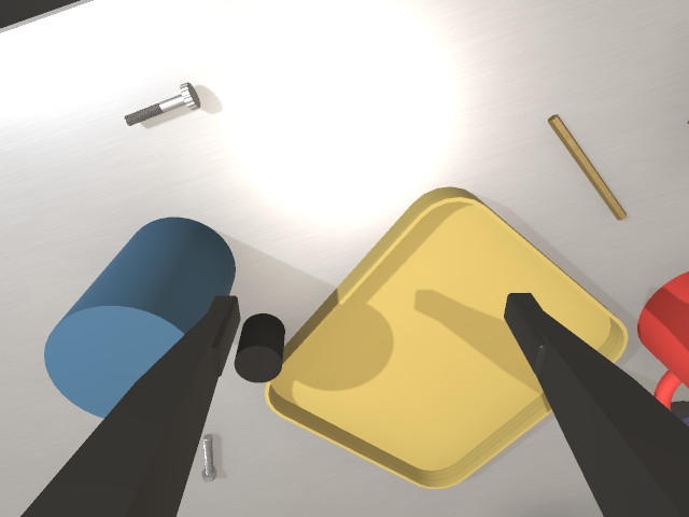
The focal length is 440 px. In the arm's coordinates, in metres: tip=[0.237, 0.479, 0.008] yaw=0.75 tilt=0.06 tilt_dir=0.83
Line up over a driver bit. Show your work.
Driver bit: pixel (586, 166)
Where the gripper would land: (352, 216)
Error right in the image: about 0.123 m
Error up in the image: about 0.026 m
Image right, in the arm's axes = (cos(yaw), sin(yaw)) = (cos(0.75), sin(0.75)) = (0.732, 0.682)
Image up, in the arm's axes = (-sin(yaw), cos(yaw)) = (-0.682, 0.732)
Move = error right * image right + error up * image up = 0.123 * (0.732, 0.682) + 0.026 * (-0.682, 0.732) = (0.072, 0.103) m
New position = tip + move = (0.237, 0.479) + (0.072, 0.103) = (0.309, 0.582) m
Length of the move = sqrt(0.072^2 + 0.103^2) = 0.126 m
Lined up before the move (within 0.02 m)? 0.126 >= 0.02, so no
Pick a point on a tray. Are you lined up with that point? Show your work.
Tray: pixel (433, 344)
Where the gripper would land: (352, 216)
Error right in the image: about 0.051 m
Error up in the image: about -0.089 m
Image right, in the arm's axes = (cos(yaw), sin(yaw)) = (cos(0.75), sin(0.75)) = (0.732, 0.682)
Image up, in the arm's axes = (-sin(yaw), cos(yaw)) = (-0.682, 0.732)
Move = error right * image right + error up * image up = 0.051 * (0.732, 0.682) + (-0.089) * (-0.682, 0.732) = (0.098, -0.030) m
New position = tip + move = (0.237, 0.479) + (0.098, -0.030) = (0.335, 0.449) m
Length of the move = sqrt(0.098^2 + (-0.030)^2) = 0.102 m
Lined up (within 0.02 m)? 0.102 >= 0.02, so no
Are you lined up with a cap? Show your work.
Cap: pixel (261, 348)
Where the gripper would land: (352, 216)
Error right in the image: about -0.053 m
Error up in the image: about -0.063 m
Image right, in the arm's axes = (cos(yaw), sin(yaw)) = (cos(0.75), sin(0.75)) = (0.732, 0.682)
Image up, in the arm's axes = (-sin(yaw), cos(yaw)) = (-0.682, 0.732)
Move = error right * image right + error up * image up = -0.053 * (0.732, 0.682) + (-0.063) * (-0.682, 0.732) = (0.004, -0.082) m
New position = tip + move = (0.237, 0.479) + (0.004, -0.082) = (0.241, 0.397) m
Length of the move = sqrt(0.004^2 + (-0.082)^2) = 0.082 m
Lined up (within 0.02 m)? 0.082 >= 0.02, so no
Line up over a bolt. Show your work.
Bolt: pixel (167, 106)
Where the gripper would land: (352, 216)
Error right in the image: about -0.086 m
Error up in the image: about 0.061 m
Image right, in the arm's axes = (cos(yaw), sin(yaw)) = (cos(0.75), sin(0.75)) = (0.732, 0.682)
Image up, in the arm's axes = (-sin(yaw), cos(yaw)) = (-0.682, 0.732)
Move = error right * image right + error up * image up = -0.086 * (0.732, 0.682) + 0.061 * (-0.682, 0.732) = (-0.105, -0.014) m
New position = tip + move = (0.237, 0.479) + (-0.105, -0.014) = (0.132, 0.465) m
Length of the move = sqrt((-0.105)^2 + (-0.014)^2) = 0.106 m
Lined up before the move (within 0.02 m)? 0.106 >= 0.02, so no
